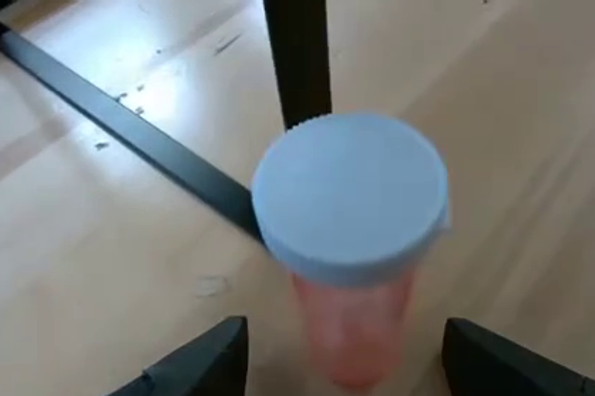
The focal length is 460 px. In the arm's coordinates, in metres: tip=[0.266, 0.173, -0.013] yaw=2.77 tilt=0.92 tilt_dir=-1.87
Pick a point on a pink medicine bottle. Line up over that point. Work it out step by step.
Pink medicine bottle: at (349, 178)
Where the gripper would land: (356, 340)
Gap right in the image ~ 0.000 m
Gap up in the image ~ -0.001 m
Image right, in the arm's axes = (cos(yaw), sin(yaw)) = (cos(2.77), sin(2.77)) = (-0.932, 0.363)
Image up, in the arm's axes = (-sin(yaw), cos(yaw)) = (-0.363, -0.932)
Move = gap right * image right + gap up * image up = 0.000 * (-0.932, 0.363) + (-0.001) * (-0.363, -0.932) = (0.000, 0.001) m
Target = tip + move = (0.266, 0.173) + (0.000, 0.001) = (0.266, 0.174) m
Distance to move = sqrt(0.000**2 + 0.001**2) = 0.001 m
Lined up before moving (within 0.02 m)? 0.001 < 0.02, so yes
